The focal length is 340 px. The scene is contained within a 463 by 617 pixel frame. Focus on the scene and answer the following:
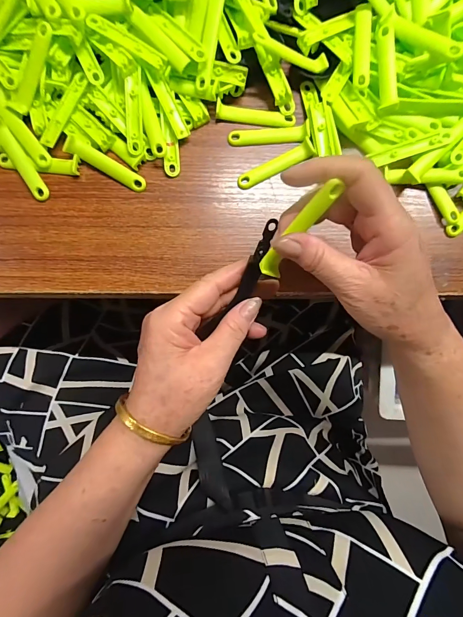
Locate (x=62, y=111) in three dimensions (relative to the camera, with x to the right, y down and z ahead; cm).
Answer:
(-15.6, -18.2, 31.1)

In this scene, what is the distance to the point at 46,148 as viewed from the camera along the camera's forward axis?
31.2cm

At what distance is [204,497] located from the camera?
308 mm

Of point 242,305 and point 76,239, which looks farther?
point 76,239

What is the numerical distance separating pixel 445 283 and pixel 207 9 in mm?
328

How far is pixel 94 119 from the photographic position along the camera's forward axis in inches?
12.29

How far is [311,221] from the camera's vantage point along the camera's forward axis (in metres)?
0.220

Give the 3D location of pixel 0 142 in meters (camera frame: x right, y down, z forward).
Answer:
(-0.213, -0.153, 0.310)

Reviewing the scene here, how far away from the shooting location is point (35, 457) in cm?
41.8

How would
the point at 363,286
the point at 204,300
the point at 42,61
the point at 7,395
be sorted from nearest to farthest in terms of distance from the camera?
the point at 363,286, the point at 204,300, the point at 42,61, the point at 7,395

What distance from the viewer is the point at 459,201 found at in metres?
0.326

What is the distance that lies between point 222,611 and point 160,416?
0.360 ft

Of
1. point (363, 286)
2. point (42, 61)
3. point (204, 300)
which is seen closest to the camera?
point (363, 286)

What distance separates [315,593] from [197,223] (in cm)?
28.5

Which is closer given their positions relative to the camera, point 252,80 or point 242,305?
point 242,305

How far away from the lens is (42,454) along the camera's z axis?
1.368 ft

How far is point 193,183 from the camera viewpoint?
321mm

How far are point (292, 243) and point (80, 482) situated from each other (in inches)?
8.84

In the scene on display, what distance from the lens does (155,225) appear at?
31.9cm

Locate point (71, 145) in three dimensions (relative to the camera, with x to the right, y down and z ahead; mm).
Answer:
(-146, -148, 305)

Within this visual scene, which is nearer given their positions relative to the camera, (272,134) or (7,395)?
(272,134)

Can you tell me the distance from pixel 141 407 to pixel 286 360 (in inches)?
10.48

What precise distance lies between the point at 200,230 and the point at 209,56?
0.150 m
